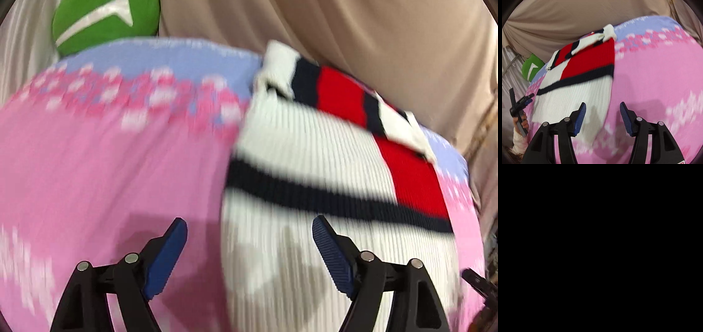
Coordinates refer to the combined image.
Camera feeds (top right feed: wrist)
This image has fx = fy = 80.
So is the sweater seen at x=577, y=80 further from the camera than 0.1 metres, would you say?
Yep.

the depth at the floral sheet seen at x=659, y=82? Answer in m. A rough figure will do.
I'd say 0.10 metres.

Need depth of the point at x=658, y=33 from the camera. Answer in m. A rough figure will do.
Somewhere near 0.16 metres.

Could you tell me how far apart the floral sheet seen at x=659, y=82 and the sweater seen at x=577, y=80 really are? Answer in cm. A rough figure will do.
Close to 19 centimetres.

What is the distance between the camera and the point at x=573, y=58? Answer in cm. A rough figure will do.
About 29 centimetres.

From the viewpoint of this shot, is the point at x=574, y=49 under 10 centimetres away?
Nope.

